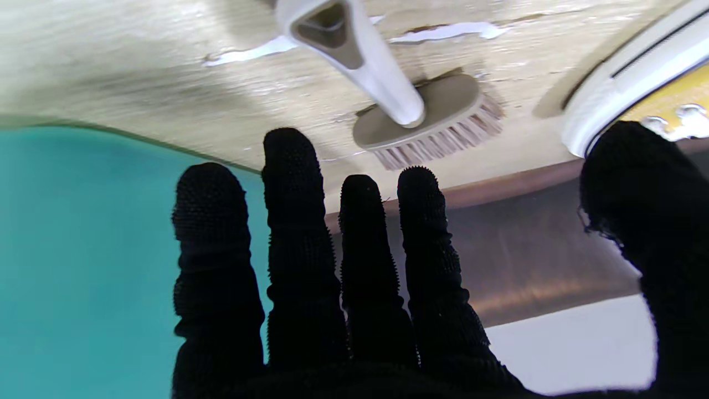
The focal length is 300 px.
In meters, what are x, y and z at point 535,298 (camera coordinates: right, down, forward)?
(0.263, 0.154, 0.457)

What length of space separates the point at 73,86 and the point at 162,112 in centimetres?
3.2

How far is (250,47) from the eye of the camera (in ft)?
0.38

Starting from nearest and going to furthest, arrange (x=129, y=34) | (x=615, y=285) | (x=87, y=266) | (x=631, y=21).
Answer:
(x=129, y=34) < (x=87, y=266) < (x=631, y=21) < (x=615, y=285)

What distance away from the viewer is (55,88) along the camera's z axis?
0.370 feet

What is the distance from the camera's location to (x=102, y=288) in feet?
0.40

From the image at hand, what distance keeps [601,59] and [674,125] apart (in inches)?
2.20

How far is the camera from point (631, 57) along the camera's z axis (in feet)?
0.54

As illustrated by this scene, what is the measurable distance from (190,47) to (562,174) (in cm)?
53.8

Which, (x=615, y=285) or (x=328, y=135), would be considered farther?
(x=615, y=285)

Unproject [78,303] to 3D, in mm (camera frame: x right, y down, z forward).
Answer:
(-109, 41, 114)

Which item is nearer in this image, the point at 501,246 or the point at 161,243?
the point at 161,243

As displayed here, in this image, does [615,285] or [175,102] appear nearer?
[175,102]

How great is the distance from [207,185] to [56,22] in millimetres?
66

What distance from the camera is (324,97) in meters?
0.16

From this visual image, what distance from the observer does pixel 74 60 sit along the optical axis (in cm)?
10.3

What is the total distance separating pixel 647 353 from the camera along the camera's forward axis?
43.3 cm

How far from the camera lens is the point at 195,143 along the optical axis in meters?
0.17

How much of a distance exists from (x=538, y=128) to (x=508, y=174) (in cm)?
19.3

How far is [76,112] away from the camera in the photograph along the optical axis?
5.02 inches

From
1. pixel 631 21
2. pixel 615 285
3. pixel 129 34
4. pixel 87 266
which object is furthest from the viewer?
pixel 615 285

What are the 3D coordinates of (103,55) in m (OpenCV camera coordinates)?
(-0.090, -0.049, 0.104)

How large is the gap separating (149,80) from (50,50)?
0.094ft
